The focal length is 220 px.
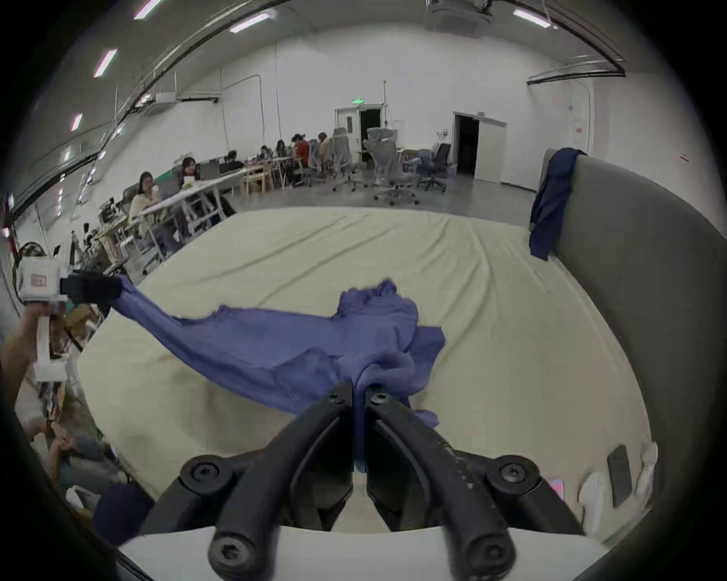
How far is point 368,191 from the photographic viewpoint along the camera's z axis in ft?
11.814

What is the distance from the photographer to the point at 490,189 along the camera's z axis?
14.825ft

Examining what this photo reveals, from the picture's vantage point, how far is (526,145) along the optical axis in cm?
436.8

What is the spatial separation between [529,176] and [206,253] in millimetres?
8169

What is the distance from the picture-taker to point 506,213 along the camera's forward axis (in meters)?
3.004

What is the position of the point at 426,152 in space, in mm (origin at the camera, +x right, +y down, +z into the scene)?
(1600, -3562, 4629)

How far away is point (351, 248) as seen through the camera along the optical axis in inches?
30.35

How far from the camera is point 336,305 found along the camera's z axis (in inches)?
21.11

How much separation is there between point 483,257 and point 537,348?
41.9cm

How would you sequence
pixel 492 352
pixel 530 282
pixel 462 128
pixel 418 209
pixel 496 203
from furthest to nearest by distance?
pixel 462 128 > pixel 496 203 > pixel 418 209 > pixel 530 282 > pixel 492 352

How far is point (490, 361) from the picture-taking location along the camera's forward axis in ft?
1.255

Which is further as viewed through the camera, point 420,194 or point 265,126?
point 265,126

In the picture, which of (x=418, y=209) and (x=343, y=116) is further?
(x=343, y=116)

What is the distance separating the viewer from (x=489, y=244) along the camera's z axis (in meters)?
0.798

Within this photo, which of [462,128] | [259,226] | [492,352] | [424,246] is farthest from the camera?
[462,128]

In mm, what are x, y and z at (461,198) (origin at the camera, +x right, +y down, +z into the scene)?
(1789, -1693, 3453)

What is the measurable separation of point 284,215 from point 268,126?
24.058 feet

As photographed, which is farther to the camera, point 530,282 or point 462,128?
point 462,128

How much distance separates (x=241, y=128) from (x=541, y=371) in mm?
9382

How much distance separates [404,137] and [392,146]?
13.867ft

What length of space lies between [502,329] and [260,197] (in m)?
4.978

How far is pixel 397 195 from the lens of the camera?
2991mm

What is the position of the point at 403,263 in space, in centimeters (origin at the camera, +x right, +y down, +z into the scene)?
(12.6, -8.8, 68.0)
